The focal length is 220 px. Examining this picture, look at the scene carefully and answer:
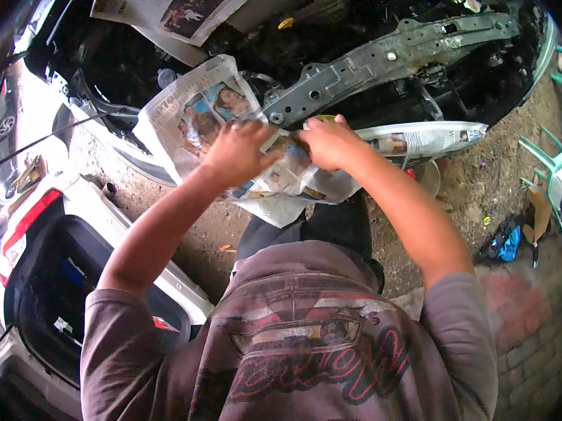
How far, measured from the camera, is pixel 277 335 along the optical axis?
18.6cm

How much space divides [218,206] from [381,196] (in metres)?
1.482

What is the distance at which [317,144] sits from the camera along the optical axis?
38.1 centimetres

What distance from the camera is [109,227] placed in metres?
0.938

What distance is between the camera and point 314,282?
269 mm

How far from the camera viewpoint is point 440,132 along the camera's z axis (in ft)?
1.237

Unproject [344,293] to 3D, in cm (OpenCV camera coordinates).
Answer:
(7.8, 10.2, 24.6)

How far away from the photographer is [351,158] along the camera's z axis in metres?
0.335

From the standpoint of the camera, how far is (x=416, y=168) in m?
0.893

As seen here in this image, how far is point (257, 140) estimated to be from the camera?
0.393 meters

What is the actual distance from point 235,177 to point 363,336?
310mm

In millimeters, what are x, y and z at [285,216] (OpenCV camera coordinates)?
(14, 18, 618)

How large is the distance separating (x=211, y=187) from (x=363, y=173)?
24.9cm

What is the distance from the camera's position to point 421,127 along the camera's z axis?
0.391 metres

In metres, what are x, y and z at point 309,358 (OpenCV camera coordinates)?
(0.026, 0.137, 0.164)
